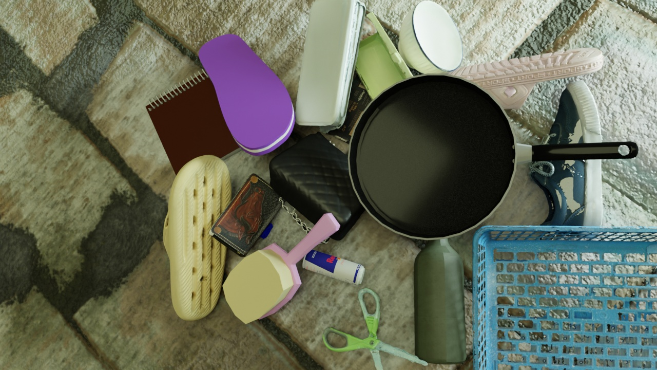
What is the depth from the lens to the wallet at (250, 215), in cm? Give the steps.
Opposite edges: (268, 184), (224, 245)
Physical span across the view: about 12.0 cm
Apparent span = sqrt((268 - 224)^2 + (245 - 184)^2) = 75 px
Focal length: about 470 px
Distance from the camera = focal length * physical span / apparent span = 470 * 12.0 / 75 = 75.2 cm
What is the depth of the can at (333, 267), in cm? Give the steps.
Opposite edges: (303, 258), (363, 277)
Physical span across the view: about 9.8 cm
Apparent span = sqrt((363 - 303)^2 + (277 - 258)^2) = 63 px
Distance from the camera = focal length * physical span / apparent span = 470 * 9.8 / 63 = 73.1 cm
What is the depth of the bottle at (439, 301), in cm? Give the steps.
Opposite edges: (437, 239), (440, 364)
Physical span across the view: about 18.1 cm
Apparent span = sqrt((440 - 437)^2 + (364 - 239)^2) = 125 px
Distance from the camera = focal length * physical span / apparent span = 470 * 18.1 / 125 = 68.1 cm
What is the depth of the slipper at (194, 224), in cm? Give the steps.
Opposite edges: (202, 155), (187, 320)
Physical span across the view: about 26.2 cm
Apparent span = sqrt((202 - 187)^2 + (320 - 155)^2) = 166 px
Distance from the camera = focal length * physical span / apparent span = 470 * 26.2 / 166 = 74.2 cm
